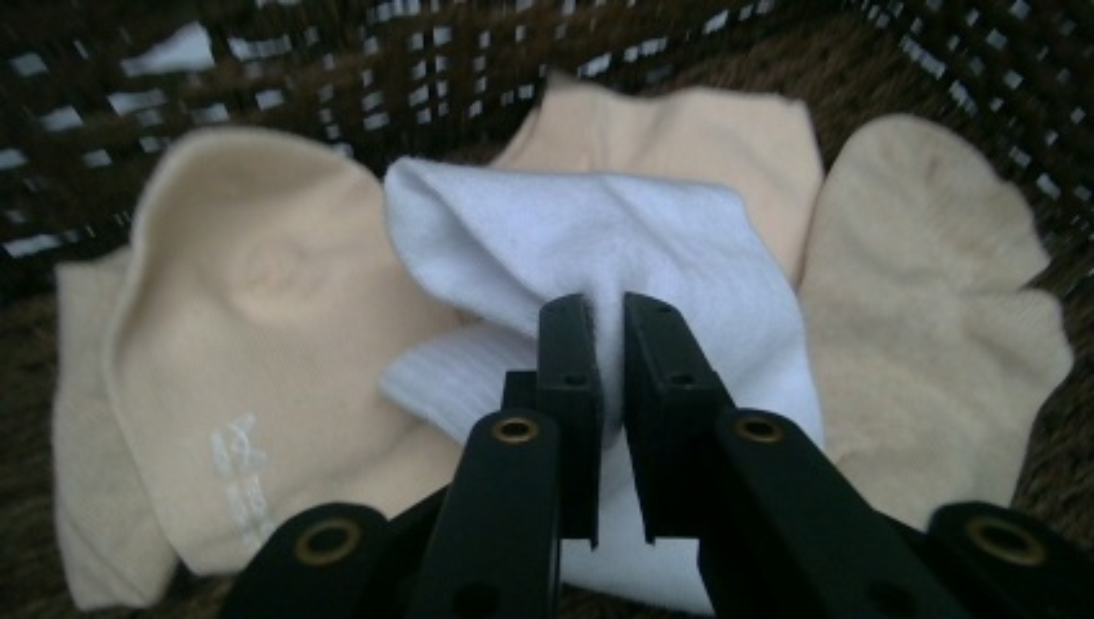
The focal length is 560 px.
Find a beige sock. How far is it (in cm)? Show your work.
Location: (700, 135)
Edge pixels: (546, 94), (812, 199)
Apparent span = sqrt((812 - 546)^2 + (199 - 94)^2) = 286 px
Actual span: about 9.3 cm
Depth = focal length * actual span / apparent span = 560 * 9.3 / 286 = 18.2 cm
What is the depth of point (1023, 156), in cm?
20.2
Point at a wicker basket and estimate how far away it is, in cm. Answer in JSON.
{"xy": [396, 78], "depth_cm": 15.6}
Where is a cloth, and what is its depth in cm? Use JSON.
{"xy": [512, 238], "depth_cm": 11.2}
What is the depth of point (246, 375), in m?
0.137
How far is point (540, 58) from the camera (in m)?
0.178
